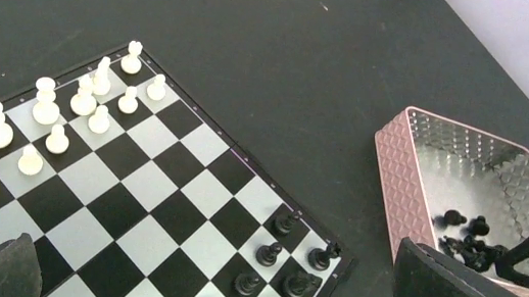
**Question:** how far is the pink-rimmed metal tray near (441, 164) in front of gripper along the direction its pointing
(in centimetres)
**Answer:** About 32.0 cm.

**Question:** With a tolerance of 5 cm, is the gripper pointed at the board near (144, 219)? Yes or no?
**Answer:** No.

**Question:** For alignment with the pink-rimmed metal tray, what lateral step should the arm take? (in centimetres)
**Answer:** 25.2 cm right.

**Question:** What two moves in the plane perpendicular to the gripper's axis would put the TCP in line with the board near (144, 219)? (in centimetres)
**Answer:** 5.3 cm left, 11.2 cm down.

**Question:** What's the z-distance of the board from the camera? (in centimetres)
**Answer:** About 28.5 cm.

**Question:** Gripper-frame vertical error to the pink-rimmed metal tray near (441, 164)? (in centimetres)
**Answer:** 16.3 cm down.

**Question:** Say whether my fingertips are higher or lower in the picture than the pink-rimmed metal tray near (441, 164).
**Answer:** Lower.

